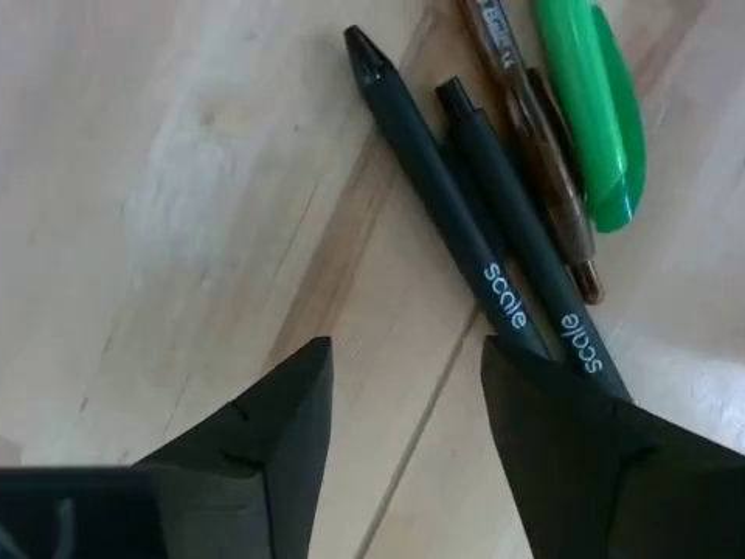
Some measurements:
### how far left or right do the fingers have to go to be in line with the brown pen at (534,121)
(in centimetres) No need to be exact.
Best guess: 3 centimetres right.

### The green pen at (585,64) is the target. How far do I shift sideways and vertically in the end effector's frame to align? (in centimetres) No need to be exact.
It's 4 centimetres right and 6 centimetres up in the gripper's frame.

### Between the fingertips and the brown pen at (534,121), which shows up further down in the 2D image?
In the 2D image, the fingertips appear further down.

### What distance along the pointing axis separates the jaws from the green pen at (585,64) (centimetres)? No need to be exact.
3 centimetres along the approach axis.

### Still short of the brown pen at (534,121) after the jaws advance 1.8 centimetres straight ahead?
Yes

